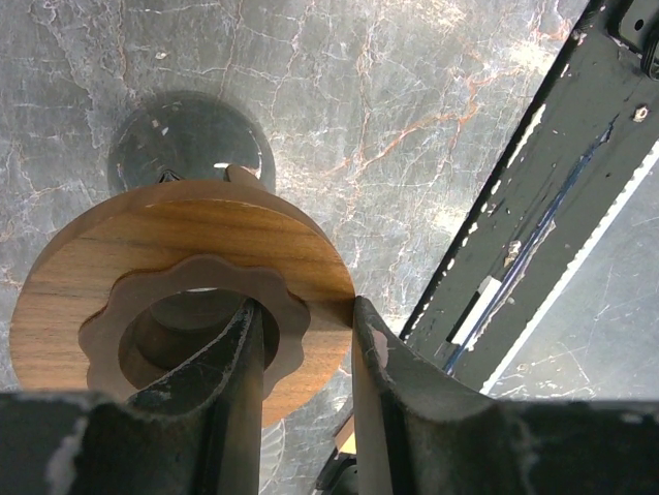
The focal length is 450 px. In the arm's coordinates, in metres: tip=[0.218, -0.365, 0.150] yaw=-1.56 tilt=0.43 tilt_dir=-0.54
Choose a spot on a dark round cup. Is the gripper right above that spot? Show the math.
Dark round cup: at (185, 138)
Where the gripper would land: (309, 304)
Gap right in the picture ~ -0.038 m
Gap up in the picture ~ 0.021 m
Picture right, in the arm's axes = (cos(yaw), sin(yaw)) = (cos(-1.56), sin(-1.56)) = (0.011, -1.000)
Picture up, in the arm's axes = (-sin(yaw), cos(yaw)) = (1.000, 0.011)
Move = gap right * picture right + gap up * picture up = -0.038 * (0.011, -1.000) + 0.021 * (1.000, 0.011) = (0.021, 0.038) m
Target = tip + move = (0.218, -0.365) + (0.021, 0.038) = (0.239, -0.327) m
Distance to move = sqrt(0.021**2 + 0.038**2) = 0.043 m
Lined up (within 0.02 m)? 0.043 >= 0.02, so no
